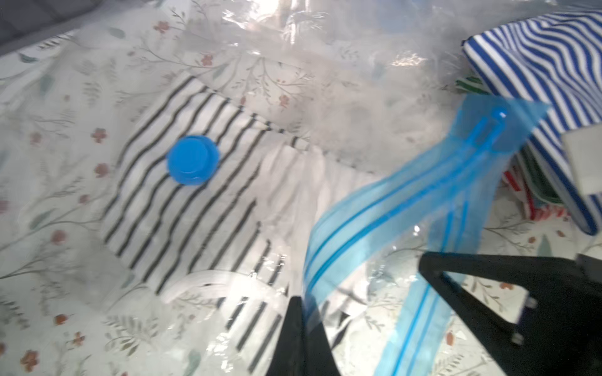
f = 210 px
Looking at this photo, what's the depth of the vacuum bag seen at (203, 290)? It's 8.2 inches away.
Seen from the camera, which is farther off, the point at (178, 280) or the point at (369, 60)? the point at (369, 60)
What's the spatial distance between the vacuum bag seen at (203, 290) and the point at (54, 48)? I'd say 13.1 inches.
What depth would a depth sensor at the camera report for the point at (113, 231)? The camera is 8.6 inches from the point at (113, 231).
